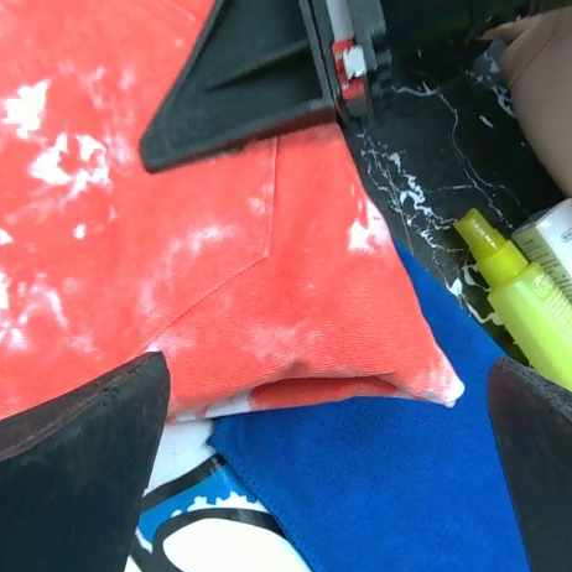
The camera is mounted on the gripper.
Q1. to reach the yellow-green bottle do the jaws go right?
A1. Yes.

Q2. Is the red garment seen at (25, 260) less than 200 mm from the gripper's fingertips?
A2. Yes.

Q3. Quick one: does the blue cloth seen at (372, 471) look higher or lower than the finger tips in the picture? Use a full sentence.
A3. The blue cloth seen at (372, 471) is lower in the picture.

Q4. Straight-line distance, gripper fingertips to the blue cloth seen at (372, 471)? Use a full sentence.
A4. The blue cloth is located 126 mm from the end effector's fingertips.

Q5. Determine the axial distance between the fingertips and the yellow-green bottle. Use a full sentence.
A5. Looking down the gripper's axis, the fingertips are behind the yellow-green bottle by 76 mm.

